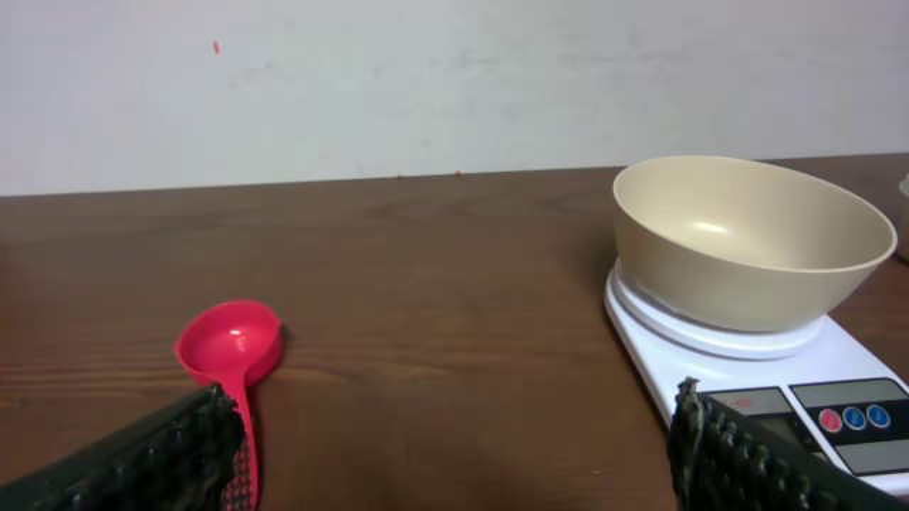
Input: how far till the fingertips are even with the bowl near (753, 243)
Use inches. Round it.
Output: 11 inches
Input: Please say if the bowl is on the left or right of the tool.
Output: Right
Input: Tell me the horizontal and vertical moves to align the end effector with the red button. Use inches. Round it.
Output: 8 inches to the right; 5 inches down
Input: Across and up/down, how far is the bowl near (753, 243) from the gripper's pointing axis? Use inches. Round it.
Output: 9 inches to the right; 3 inches down
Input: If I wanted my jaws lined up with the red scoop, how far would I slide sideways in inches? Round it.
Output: 7 inches to the left
